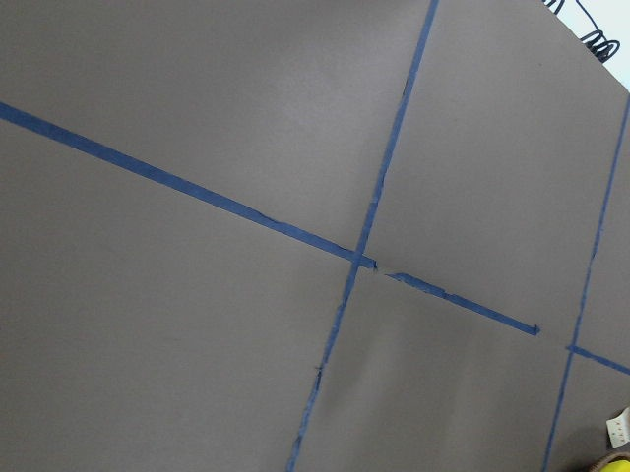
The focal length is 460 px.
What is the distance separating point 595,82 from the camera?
0.65 meters

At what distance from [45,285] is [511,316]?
1.630ft

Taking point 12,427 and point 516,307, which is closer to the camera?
point 12,427

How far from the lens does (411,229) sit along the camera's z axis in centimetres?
47.6

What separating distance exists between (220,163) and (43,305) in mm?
163

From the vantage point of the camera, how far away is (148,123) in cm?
34.1

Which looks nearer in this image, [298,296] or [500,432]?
[298,296]

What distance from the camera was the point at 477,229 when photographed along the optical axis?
20.79 inches

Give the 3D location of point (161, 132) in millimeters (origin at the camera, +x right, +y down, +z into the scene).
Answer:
(-116, -81, 346)

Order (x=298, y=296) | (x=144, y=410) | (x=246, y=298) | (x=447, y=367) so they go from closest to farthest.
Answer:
(x=144, y=410) → (x=246, y=298) → (x=298, y=296) → (x=447, y=367)

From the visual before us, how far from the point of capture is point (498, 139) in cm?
54.5

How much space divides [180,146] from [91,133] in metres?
0.06

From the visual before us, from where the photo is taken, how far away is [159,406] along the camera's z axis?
1.141 feet

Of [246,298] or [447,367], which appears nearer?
[246,298]

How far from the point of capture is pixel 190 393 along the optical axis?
0.36 meters

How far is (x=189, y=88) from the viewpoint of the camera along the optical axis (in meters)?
0.36

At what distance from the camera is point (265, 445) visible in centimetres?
39.3

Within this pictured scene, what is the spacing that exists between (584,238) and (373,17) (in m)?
0.43

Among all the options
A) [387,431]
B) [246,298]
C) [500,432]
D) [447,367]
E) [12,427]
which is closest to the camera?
[12,427]

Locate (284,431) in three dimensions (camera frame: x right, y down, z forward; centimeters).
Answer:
(-2.7, 17.0, 40.3)

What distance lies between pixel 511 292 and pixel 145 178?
0.44 metres

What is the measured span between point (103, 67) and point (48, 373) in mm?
216

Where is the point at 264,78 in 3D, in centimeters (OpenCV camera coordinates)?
(-4.3, -13.6, 38.8)
